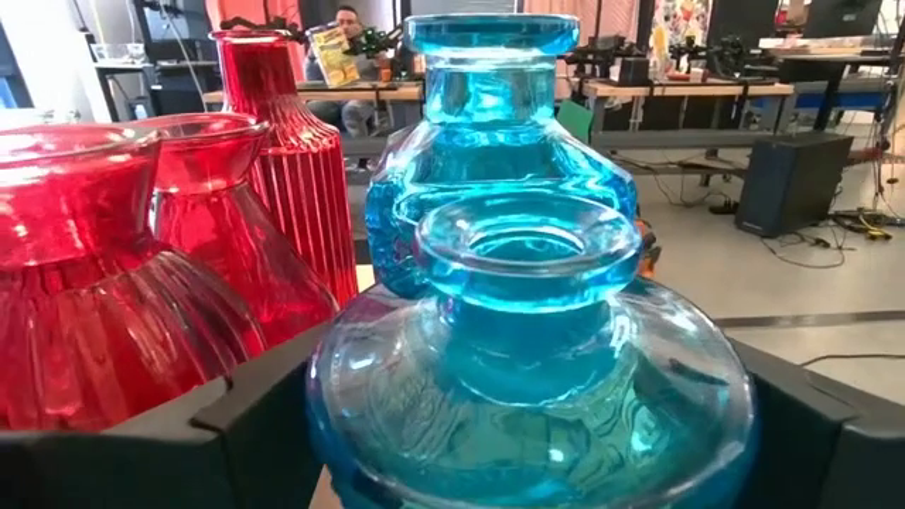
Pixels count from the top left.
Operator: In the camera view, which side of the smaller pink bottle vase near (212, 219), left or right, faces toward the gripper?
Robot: right
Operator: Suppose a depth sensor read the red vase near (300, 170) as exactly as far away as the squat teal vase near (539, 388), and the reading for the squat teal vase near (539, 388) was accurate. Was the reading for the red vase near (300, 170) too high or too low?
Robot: too low
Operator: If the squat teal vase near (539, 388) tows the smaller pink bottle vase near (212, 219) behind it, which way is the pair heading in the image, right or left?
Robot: right
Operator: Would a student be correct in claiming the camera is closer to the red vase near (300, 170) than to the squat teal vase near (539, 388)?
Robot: no
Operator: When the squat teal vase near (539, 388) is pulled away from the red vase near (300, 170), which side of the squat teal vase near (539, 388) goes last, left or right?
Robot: left
